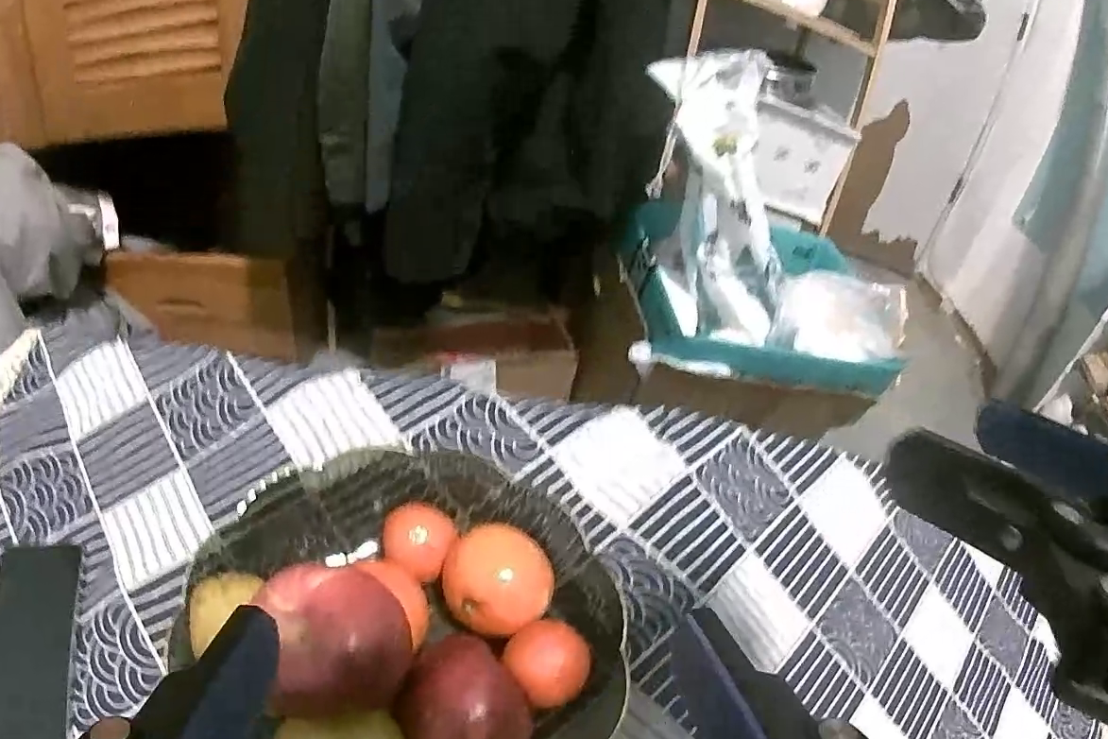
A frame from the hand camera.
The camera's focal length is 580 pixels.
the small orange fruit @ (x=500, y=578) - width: 59 mm
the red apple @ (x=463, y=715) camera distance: 243 mm
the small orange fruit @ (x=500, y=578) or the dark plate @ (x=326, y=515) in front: the small orange fruit
